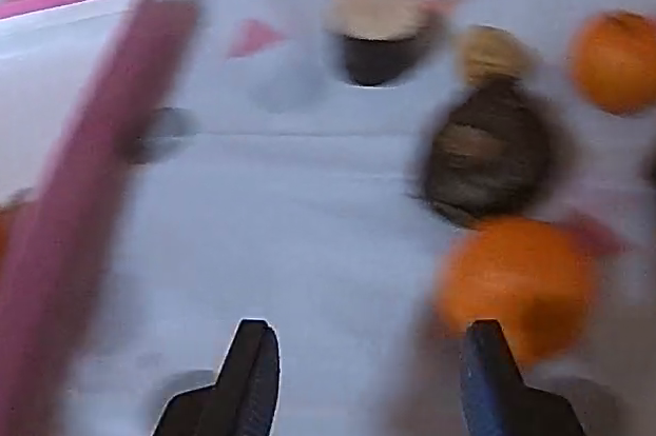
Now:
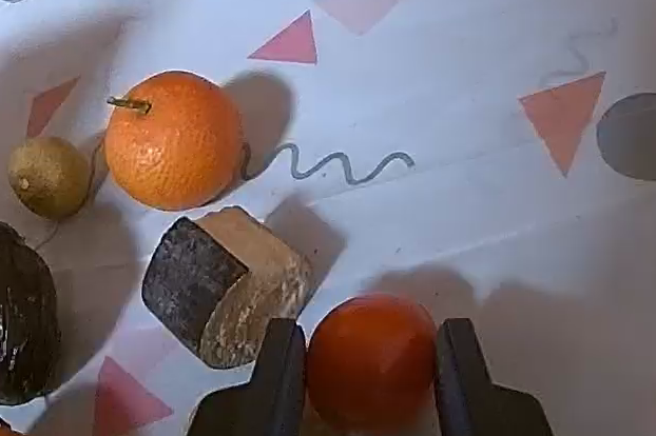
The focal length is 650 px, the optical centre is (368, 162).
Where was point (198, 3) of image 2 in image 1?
out of view
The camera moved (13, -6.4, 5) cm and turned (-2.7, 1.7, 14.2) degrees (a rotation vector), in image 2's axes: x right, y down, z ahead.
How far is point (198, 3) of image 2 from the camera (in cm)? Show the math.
In image 1: out of view, so can't triangulate
Depth by eye ≈ 24.5 cm
